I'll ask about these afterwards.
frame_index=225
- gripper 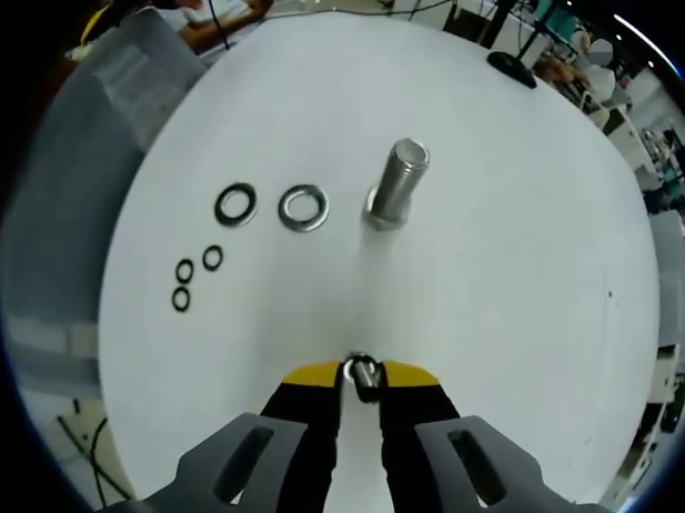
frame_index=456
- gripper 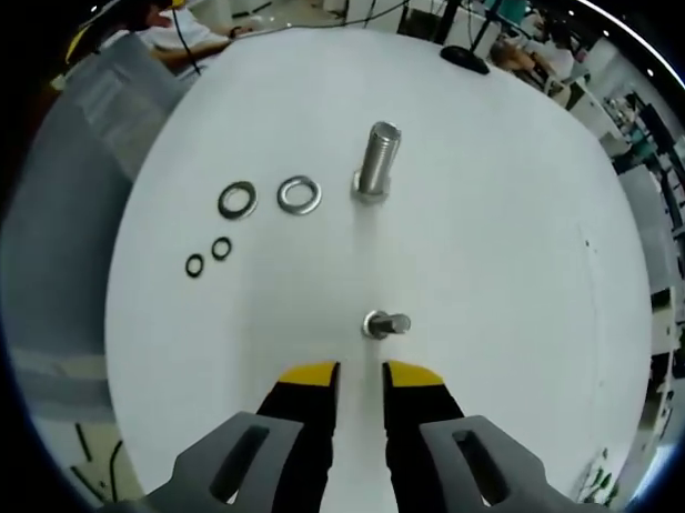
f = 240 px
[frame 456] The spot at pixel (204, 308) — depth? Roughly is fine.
approximately 15 centimetres
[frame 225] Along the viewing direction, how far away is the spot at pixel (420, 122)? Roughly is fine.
approximately 18 centimetres
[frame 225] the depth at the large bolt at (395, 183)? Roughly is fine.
approximately 11 centimetres
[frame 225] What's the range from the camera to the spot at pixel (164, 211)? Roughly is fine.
approximately 16 centimetres
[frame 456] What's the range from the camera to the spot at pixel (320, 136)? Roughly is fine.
approximately 20 centimetres
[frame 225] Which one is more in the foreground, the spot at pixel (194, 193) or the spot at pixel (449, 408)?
the spot at pixel (449, 408)
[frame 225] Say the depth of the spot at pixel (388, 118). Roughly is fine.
approximately 18 centimetres
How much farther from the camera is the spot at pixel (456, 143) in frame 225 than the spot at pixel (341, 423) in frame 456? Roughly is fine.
5 centimetres
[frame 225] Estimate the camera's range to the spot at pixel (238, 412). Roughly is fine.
approximately 12 centimetres
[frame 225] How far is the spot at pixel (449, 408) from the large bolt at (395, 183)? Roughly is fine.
approximately 10 centimetres
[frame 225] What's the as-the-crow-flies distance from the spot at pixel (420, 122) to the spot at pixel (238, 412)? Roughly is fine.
approximately 28 centimetres
